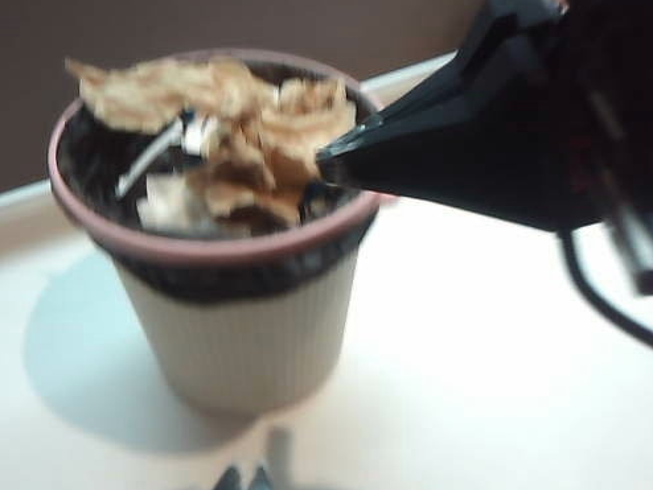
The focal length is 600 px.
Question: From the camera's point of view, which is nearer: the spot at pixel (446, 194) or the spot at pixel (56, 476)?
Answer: The spot at pixel (446, 194)

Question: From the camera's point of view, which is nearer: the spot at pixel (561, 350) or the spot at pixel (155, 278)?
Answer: The spot at pixel (155, 278)

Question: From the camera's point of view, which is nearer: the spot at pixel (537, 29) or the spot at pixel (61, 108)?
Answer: The spot at pixel (537, 29)

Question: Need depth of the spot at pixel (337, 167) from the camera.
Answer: 0.223 metres

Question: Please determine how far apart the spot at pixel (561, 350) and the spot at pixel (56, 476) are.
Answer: 0.499 metres

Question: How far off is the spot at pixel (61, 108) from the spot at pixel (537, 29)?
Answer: 0.655 metres

